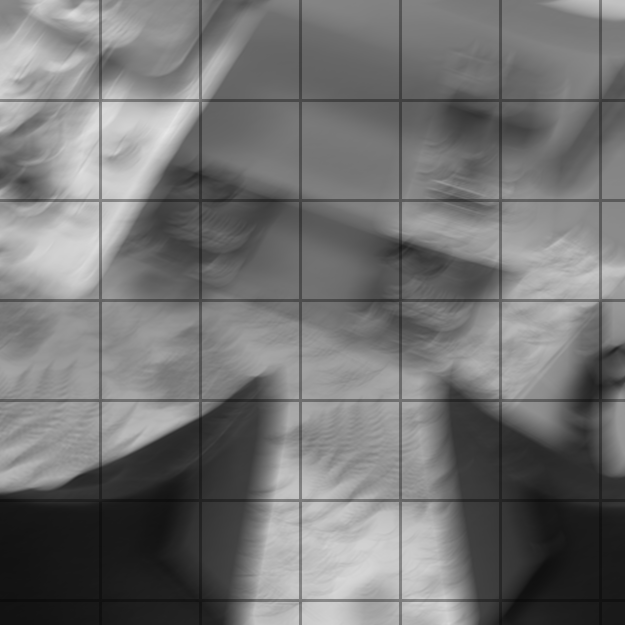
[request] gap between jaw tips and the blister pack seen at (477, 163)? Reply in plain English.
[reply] Measured from the fingertips, the blister pack seen at (477, 163) is 26.9 centimetres away.
